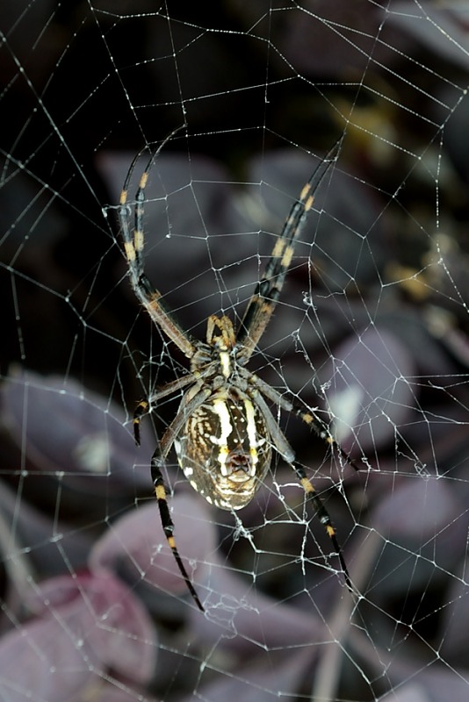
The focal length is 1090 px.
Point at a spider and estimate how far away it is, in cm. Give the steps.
Pixel: (224, 382)
Edges: (164, 143), (203, 610)
Span in pixels = √((203 − 164)² + (610 − 143)²) = 469 px
Real span ≈ 6.0 cm
Depth = focal length × real span ÷ span in pixels = 1090 × 6.0 ÷ 469 = 13.9 cm
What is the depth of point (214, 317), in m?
0.143
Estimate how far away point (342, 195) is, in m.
0.140
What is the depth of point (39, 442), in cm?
13.5
